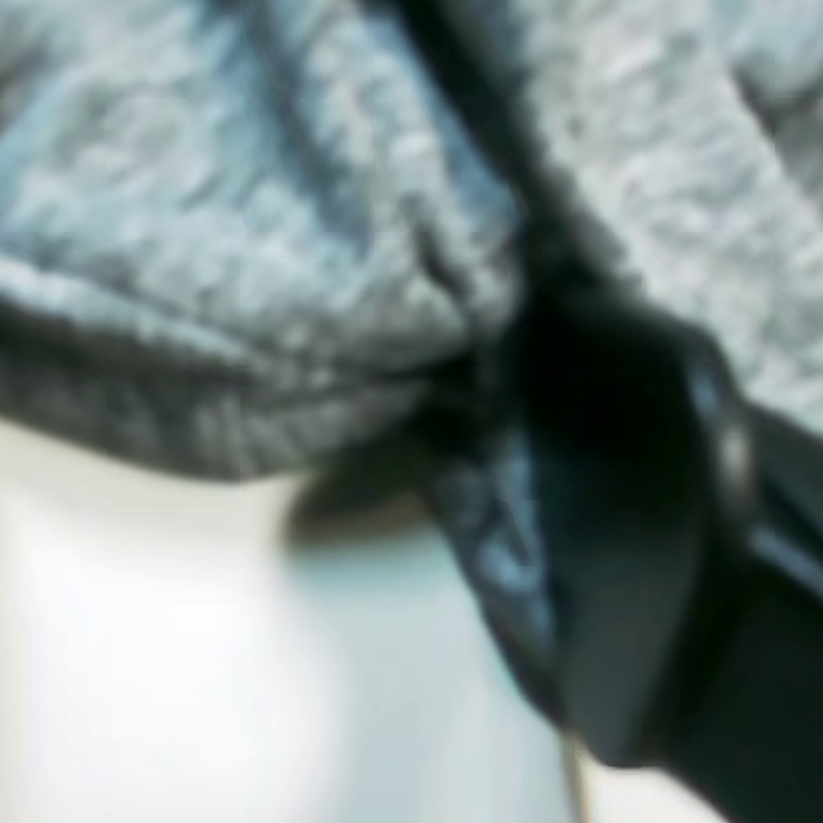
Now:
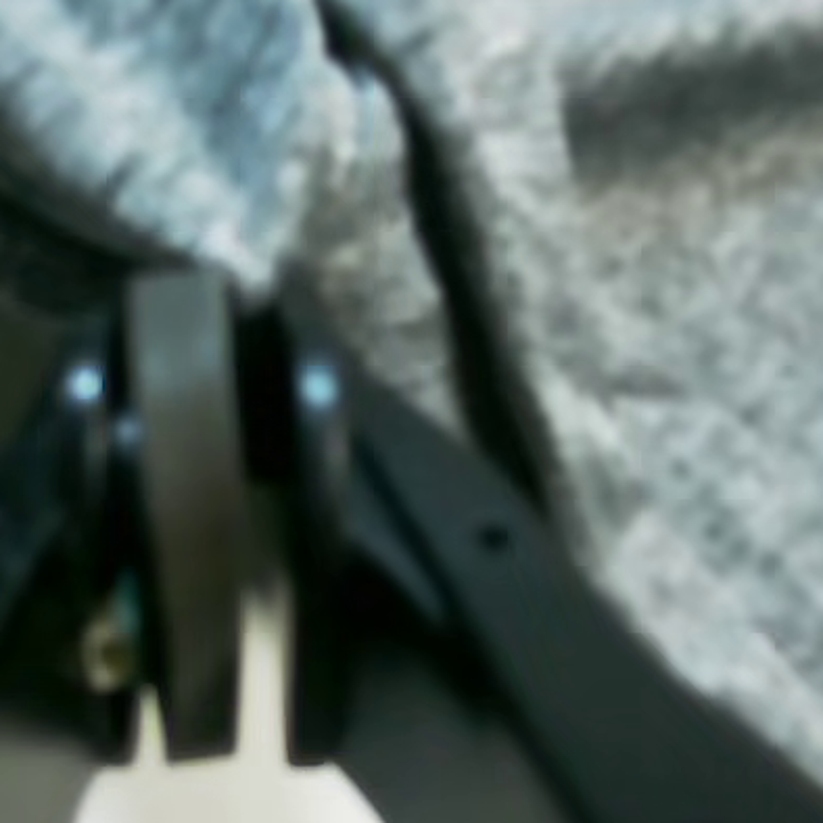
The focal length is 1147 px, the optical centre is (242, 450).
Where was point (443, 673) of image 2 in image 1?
on the gripper
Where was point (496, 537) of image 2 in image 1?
on the gripper
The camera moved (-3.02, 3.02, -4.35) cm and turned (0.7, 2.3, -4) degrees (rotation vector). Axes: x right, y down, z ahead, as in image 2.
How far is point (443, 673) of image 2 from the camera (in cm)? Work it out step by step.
Match in image 1: it moves with the camera, so can't triangulate
Depth ≈ 7.6 cm
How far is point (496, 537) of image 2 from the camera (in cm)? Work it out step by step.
Match in image 1: it moves with the camera, so can't triangulate
Depth ≈ 8.5 cm
